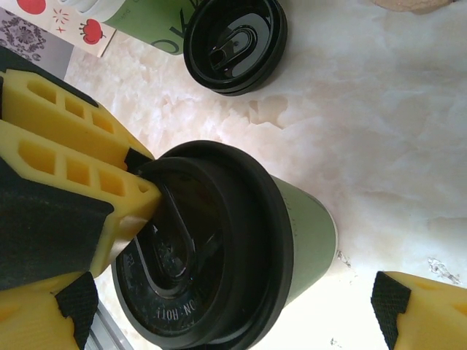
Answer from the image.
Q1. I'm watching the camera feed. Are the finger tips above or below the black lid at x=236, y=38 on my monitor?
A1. below

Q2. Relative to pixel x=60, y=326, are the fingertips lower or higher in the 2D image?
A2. higher

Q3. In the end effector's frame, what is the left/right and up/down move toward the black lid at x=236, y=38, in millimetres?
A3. right 2 millimetres and up 74 millimetres

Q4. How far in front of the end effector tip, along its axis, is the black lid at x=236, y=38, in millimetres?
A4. 208 millimetres

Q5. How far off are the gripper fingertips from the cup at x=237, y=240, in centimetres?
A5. 1.6 centimetres

